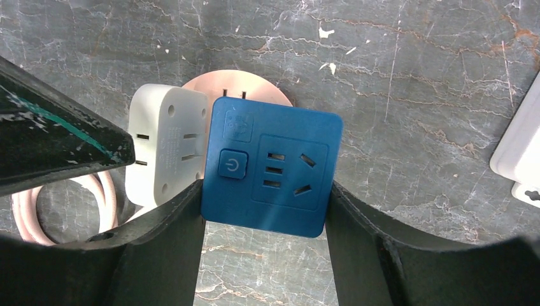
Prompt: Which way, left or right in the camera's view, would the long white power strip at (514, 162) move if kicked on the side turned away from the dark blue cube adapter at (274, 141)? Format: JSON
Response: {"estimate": "left"}

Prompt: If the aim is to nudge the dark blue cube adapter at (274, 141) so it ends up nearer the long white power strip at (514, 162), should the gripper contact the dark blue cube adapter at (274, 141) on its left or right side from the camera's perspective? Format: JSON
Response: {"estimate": "left"}

